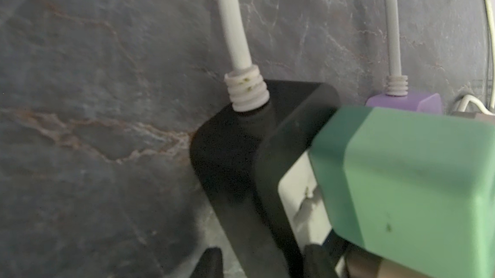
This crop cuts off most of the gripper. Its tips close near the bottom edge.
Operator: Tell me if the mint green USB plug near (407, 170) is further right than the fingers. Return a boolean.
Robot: true
